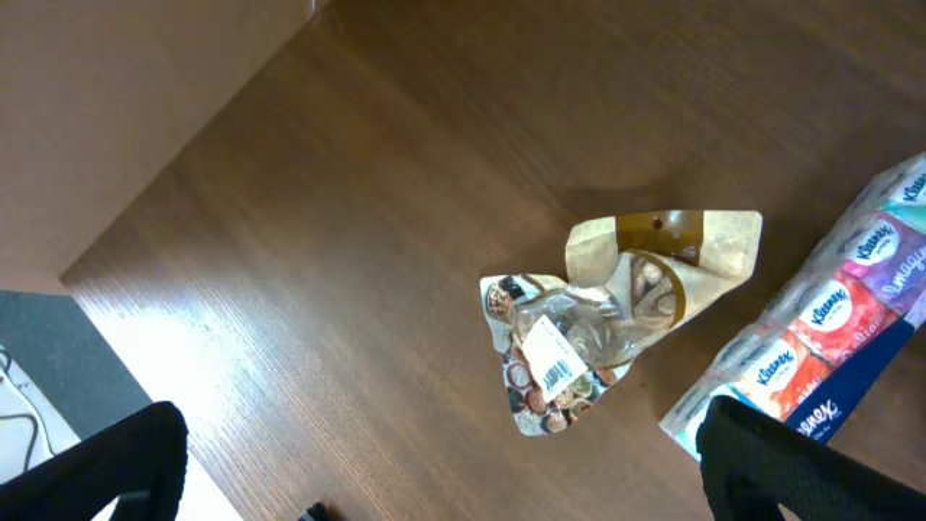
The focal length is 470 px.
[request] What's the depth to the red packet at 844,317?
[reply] It's roughly 31.2 centimetres from the lens.
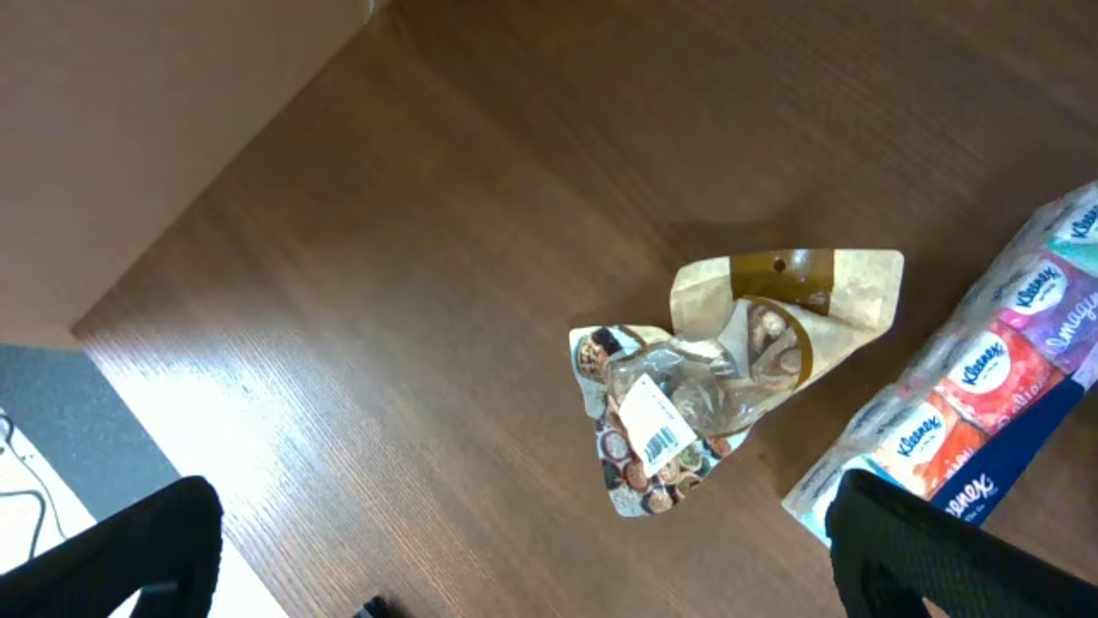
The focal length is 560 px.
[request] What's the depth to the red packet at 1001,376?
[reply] It's roughly 31.1 centimetres from the lens.
